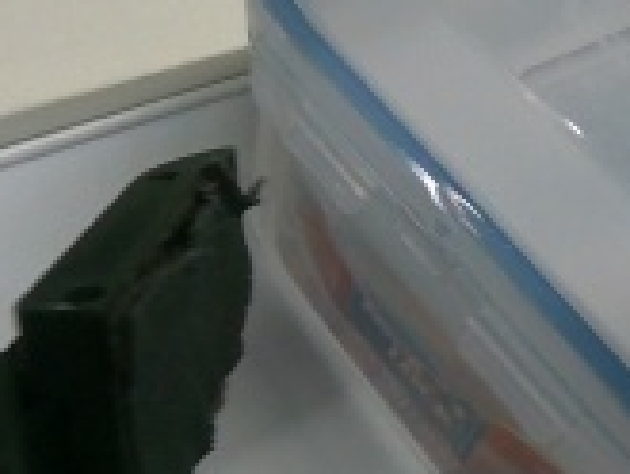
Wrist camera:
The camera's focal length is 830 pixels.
At what distance from the camera does the spot at pixel (483,28) appear? Use a full sentence.
Judging by eye, the spot at pixel (483,28) is 13.7 centimeters from the camera.
Straight-line distance, the spot at pixel (127,372) to the spot at pixel (578,342)? Use a full sentence.
A string stretched from the spot at pixel (127,372) to the spot at pixel (578,342) would measure 5.6 centimeters.
Pick the farther one: the spot at pixel (578,342) or the spot at pixel (311,108). Use a full sentence.
Comparing the spot at pixel (578,342) with the spot at pixel (311,108), the object at greater depth is the spot at pixel (311,108).
For this image, determine the depth of the spot at pixel (97,353). Use a full sentence.
The distance from the camera to the spot at pixel (97,353) is 7.3 centimeters.
distance from camera to the spot at pixel (177,376)? Use a full sentence.
Measured from the camera, the spot at pixel (177,376) is 8.3 centimeters away.
Estimate the distance between the camera and the spot at pixel (82,414). Use a full sentence.
The camera sees the spot at pixel (82,414) at a depth of 7.5 centimeters.
